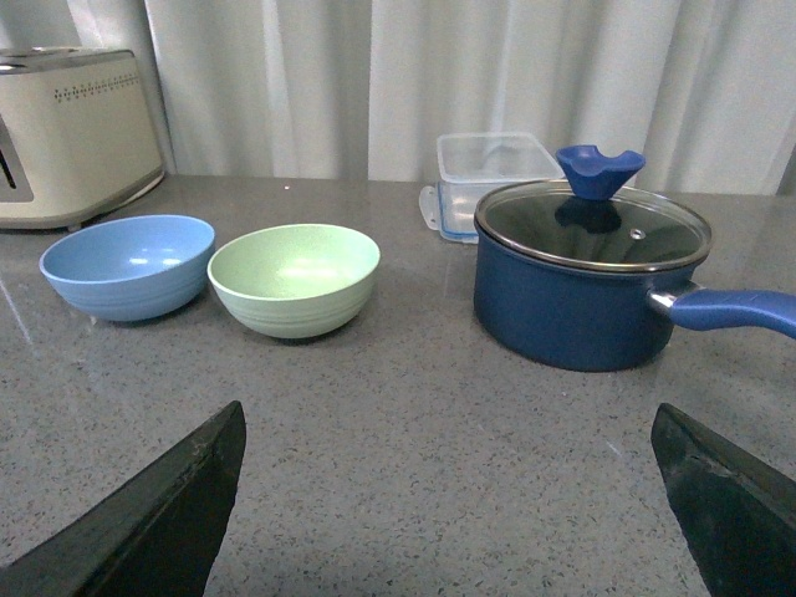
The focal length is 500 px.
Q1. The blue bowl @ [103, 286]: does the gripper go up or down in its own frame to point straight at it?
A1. down

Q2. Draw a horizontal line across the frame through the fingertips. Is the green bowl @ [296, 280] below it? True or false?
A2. false

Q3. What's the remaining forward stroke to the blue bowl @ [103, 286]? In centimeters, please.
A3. 23.6 cm

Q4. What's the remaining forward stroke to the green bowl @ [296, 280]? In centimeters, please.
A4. 31.5 cm

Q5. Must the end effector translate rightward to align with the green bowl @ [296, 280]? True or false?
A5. false

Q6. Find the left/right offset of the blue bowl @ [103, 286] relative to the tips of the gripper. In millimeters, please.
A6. 221 mm left

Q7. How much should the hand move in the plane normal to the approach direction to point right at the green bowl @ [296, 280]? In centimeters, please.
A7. 9.9 cm left, 13.2 cm down

